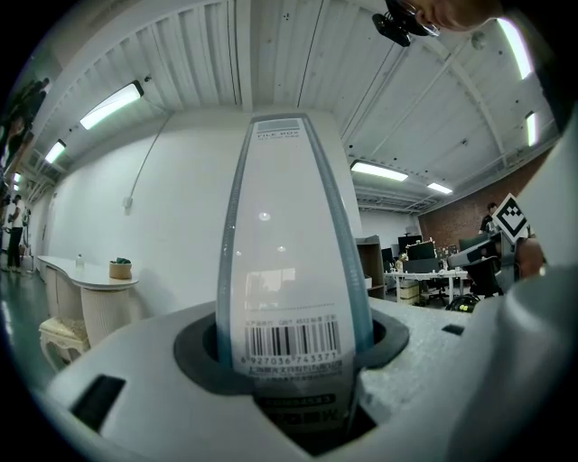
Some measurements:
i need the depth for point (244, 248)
About 79mm
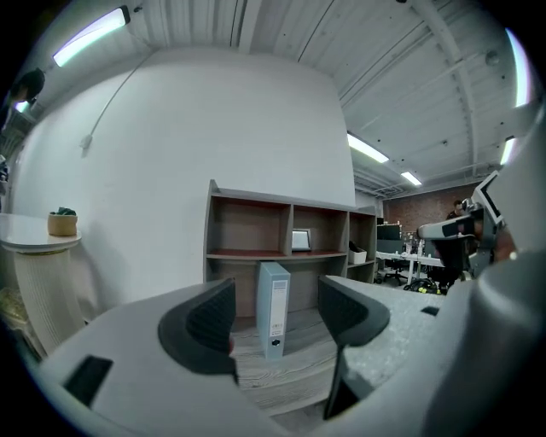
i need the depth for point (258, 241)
About 568mm
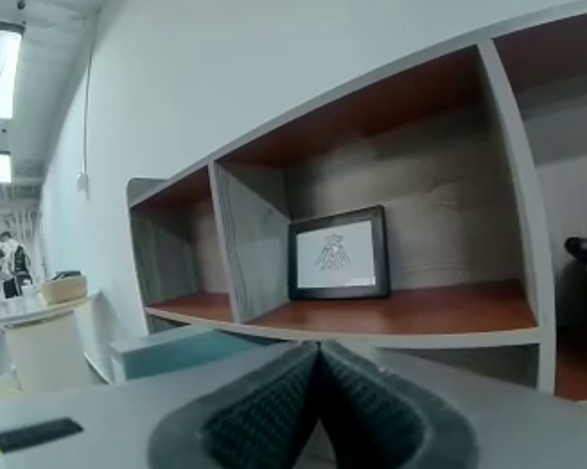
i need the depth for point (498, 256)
About 247mm
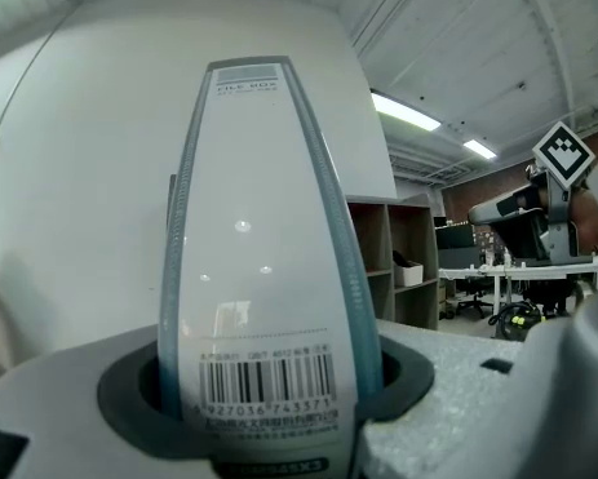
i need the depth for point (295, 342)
About 68mm
